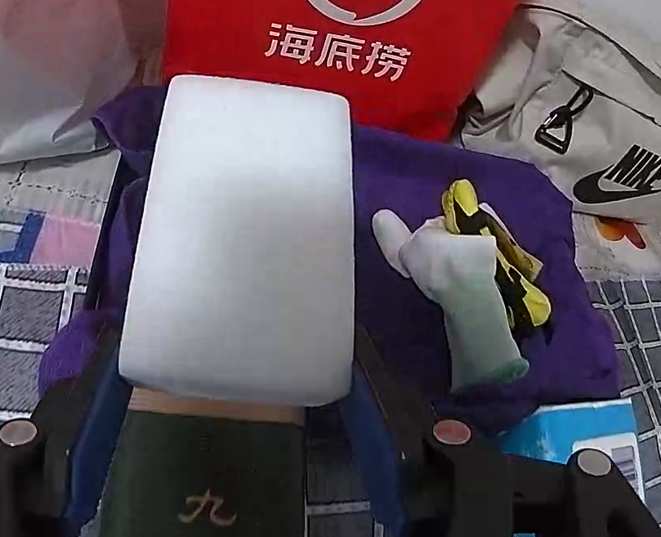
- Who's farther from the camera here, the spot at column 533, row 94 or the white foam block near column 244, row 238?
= spot at column 533, row 94
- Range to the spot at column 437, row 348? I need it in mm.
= 313
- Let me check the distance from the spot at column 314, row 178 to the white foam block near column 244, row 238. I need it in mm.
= 24
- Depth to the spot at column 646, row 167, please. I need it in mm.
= 414
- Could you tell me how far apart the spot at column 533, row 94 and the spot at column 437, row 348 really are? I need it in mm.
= 225
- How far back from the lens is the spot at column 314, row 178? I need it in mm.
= 120
